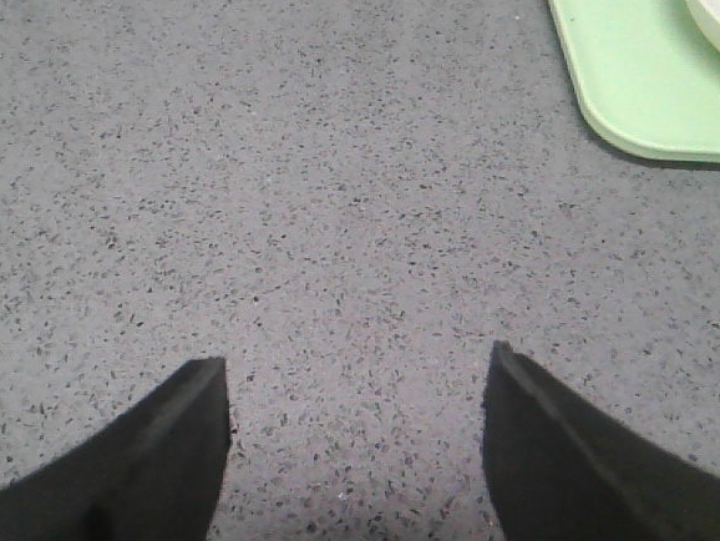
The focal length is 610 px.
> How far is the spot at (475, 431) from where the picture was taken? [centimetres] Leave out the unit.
21.5
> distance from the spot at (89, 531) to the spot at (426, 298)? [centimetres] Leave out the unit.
18.6
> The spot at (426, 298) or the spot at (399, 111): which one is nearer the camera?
spot at (426, 298)
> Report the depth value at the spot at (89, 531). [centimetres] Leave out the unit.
6.8
